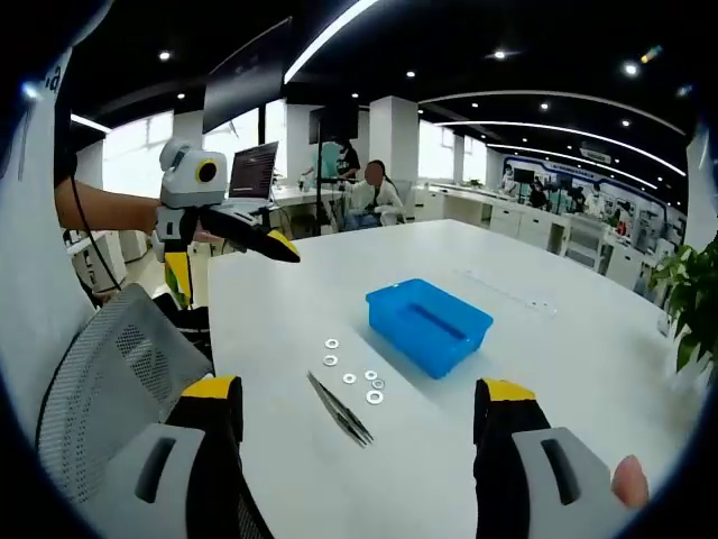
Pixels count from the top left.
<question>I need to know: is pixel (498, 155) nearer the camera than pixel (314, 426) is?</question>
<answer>Nope</answer>
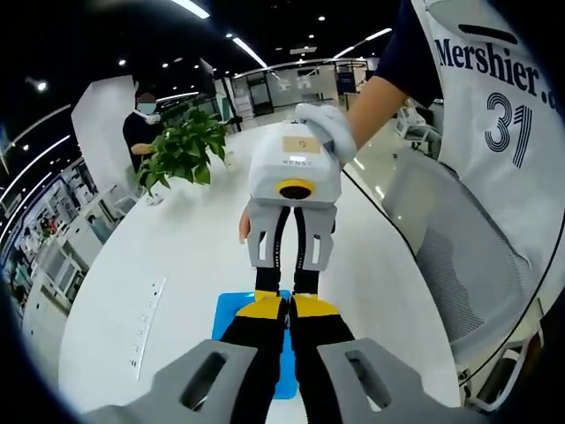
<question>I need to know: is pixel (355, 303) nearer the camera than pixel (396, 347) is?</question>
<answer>Nope</answer>
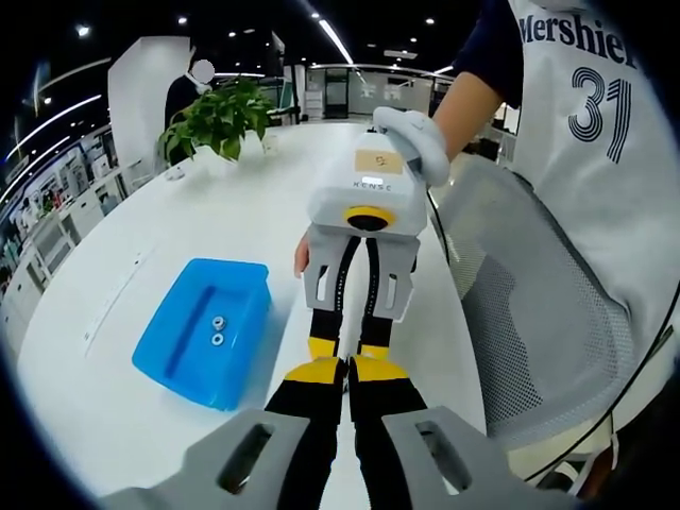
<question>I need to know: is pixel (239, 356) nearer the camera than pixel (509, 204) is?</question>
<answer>Yep</answer>
